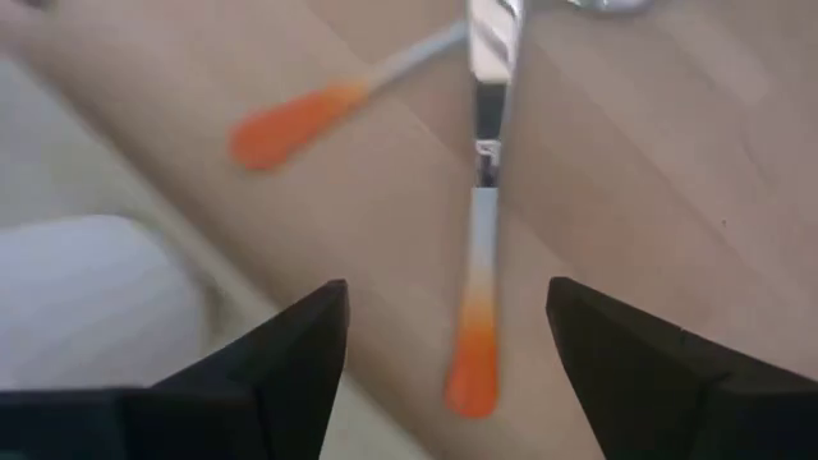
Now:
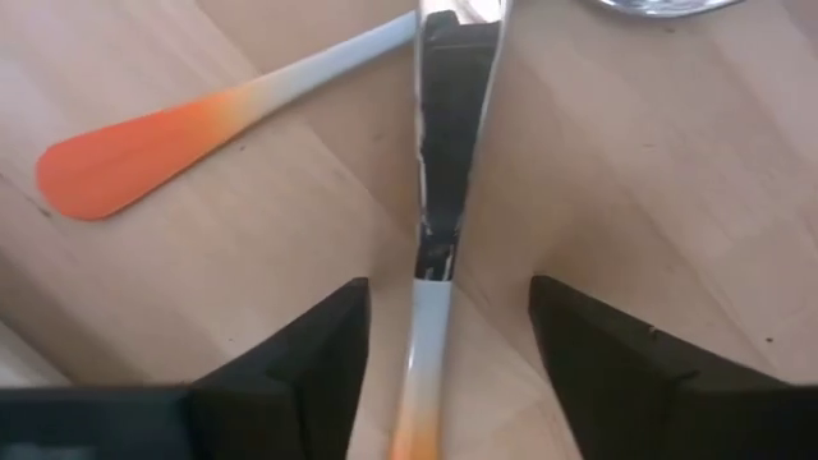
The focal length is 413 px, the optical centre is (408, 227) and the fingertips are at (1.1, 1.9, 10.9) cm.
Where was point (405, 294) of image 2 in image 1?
[466, 200]
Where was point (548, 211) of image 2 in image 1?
[563, 147]
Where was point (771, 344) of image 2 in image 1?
[725, 225]
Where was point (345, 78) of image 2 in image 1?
[422, 66]
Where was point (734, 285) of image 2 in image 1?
[694, 185]
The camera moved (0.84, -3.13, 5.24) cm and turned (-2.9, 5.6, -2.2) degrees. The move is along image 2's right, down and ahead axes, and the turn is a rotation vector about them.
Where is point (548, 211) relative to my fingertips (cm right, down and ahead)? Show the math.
Same point in image 1: (563, 147)
Lens distortion: small
Without the rotation = (563, 147) rotated by (2.9, -5.6, 2.2) degrees = (523, 133)
Disparity in y = 133 - 211 = -78 px
Pixels from centre = 133 - 227 = -94 px
Depth = (focal length * move down - pixels from centre * move ahead) / disparity = (413 * (-3.13) - (-94) * 5.24) / (-78) = (-1292.69 - (-492.56)) / (-78) = -800.13 / (-78) = 10.3 cm
Right of the camera = (x - centre x) * depth / focal length = (548 - 408) * 10.3 / 413 = 3.5 cm
Down from the camera = (y - centre y) * depth / focal length = (211 - 227) * 10.3 / 413 = -0.4 cm
From the fingertips = (right, down, depth) - fingertips = (3.5, -0.4, 10.3) - (1.1, 1.9, 10.9) = (2.4, -2.3, -0.6) cm
Between the fingers? no
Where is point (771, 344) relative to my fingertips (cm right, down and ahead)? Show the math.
Same point in image 1: (725, 225)
Lens distortion: small
Without the rotation = (725, 225) rotated by (2.9, -5.6, 2.2) degrees = (666, 216)
Disparity in y = 216 - 344 = -128 px
Pixels from centre = 216 - 227 = -11 px
Depth = (focal length * move down - pixels from centre * move ahead) / disparity = (413 * (-3.13) - (-11) * 5.24) / (-128) = (-1292.69 - (-57.64)) / (-128) = -1235.05 / (-128) = 9.6 cm
Right of the camera ~ 8.6 cm
Down from the camera ~ 2.8 cm
From the fingertips = (right, down, depth) - fingertips = (8.6, 2.8, 9.6) - (1.1, 1.9, 10.9) = (7.5, 0.9, -1.3) cm
Between the fingers? no
